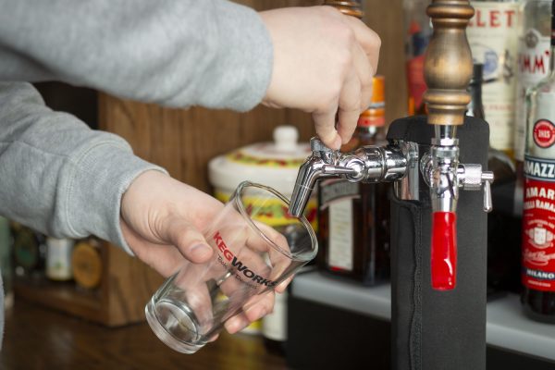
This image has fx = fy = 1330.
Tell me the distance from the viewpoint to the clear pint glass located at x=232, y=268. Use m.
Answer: 1.13 m.
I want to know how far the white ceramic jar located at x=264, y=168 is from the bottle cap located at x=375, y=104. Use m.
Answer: 0.21 m.
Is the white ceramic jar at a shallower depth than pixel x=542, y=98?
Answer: No.
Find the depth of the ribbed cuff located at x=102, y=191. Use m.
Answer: 1.26 m.
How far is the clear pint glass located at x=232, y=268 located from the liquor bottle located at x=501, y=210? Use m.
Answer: 0.36 m.
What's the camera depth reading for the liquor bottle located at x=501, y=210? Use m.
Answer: 1.37 m.
